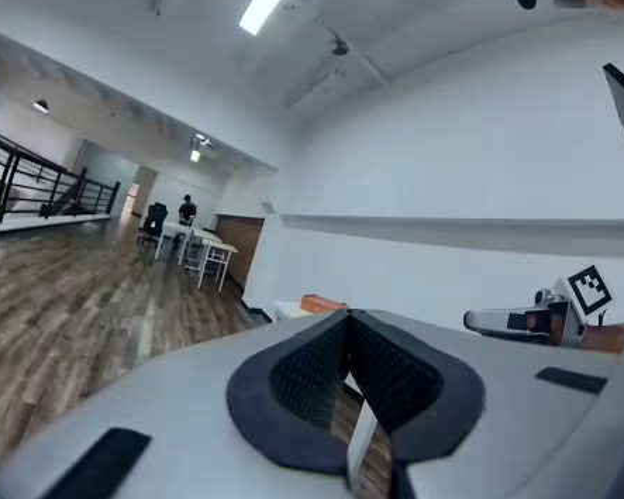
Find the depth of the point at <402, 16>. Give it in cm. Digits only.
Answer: 108.7
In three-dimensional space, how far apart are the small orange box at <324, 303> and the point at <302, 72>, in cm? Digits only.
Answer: 293.0
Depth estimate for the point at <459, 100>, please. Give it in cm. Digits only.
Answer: 110.6
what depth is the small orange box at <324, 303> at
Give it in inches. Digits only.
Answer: 48.6
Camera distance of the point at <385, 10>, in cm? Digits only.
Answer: 110.9
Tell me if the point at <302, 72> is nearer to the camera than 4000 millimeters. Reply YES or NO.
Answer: YES
